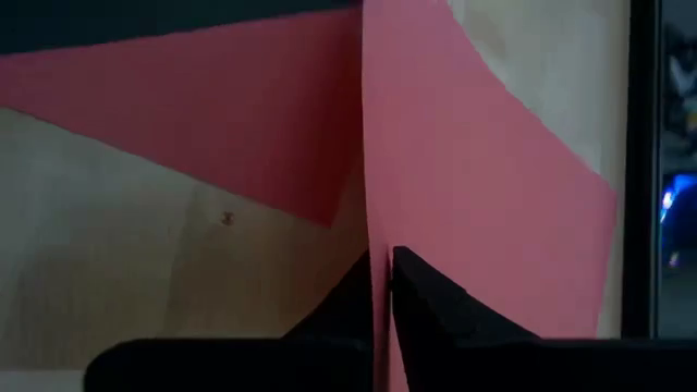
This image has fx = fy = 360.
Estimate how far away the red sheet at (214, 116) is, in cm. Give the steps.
Physical size: about 12.3 cm
Edge pixels: (42, 119), (361, 115)
Apparent size = sqrt((361 - 42)^2 + (119 - 115)^2) = 319 px
Depth = focal length * physical size / apparent size = 360 * 12.3 / 319 = 13.9 cm
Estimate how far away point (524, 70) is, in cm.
25.3
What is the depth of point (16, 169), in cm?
11.1
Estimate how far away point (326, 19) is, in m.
0.17
